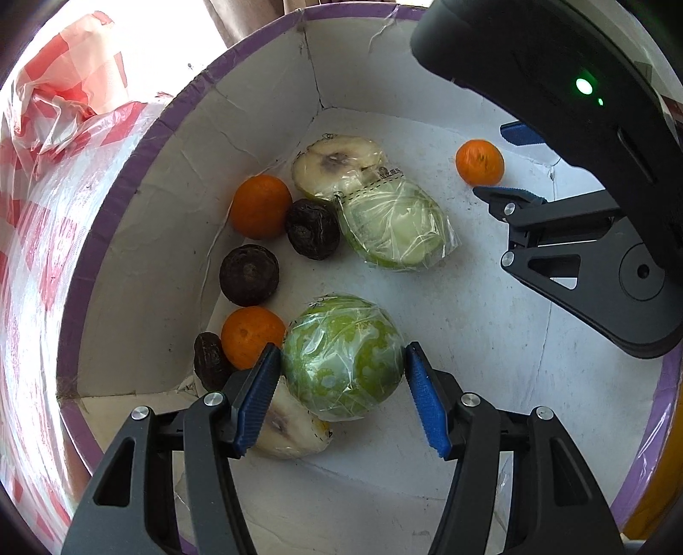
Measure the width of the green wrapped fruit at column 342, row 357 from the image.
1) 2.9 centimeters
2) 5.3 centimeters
2
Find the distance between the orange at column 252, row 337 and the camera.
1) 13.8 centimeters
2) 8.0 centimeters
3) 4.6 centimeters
1
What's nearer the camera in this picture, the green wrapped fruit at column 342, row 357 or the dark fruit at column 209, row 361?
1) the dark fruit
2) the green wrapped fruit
2
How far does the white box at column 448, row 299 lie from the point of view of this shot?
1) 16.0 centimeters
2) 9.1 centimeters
1
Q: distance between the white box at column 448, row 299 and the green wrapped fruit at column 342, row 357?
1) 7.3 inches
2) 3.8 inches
2
